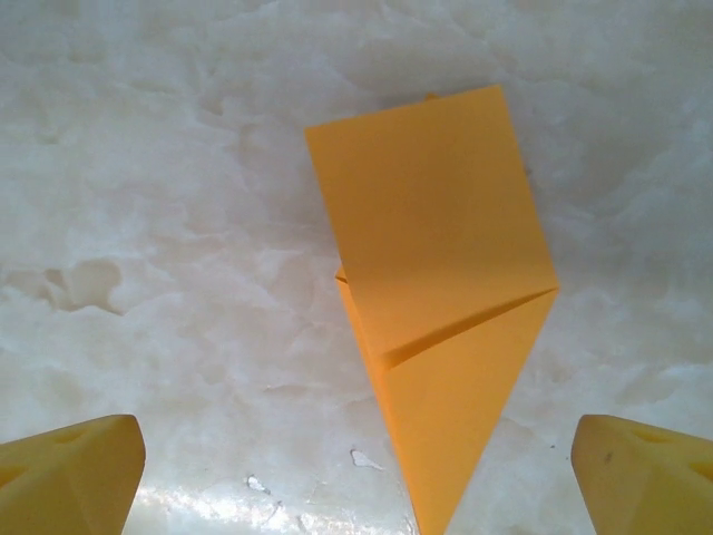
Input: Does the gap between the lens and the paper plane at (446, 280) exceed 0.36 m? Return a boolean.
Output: False
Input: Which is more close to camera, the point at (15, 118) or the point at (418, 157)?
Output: The point at (418, 157)
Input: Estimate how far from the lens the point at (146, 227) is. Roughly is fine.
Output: 0.22 m
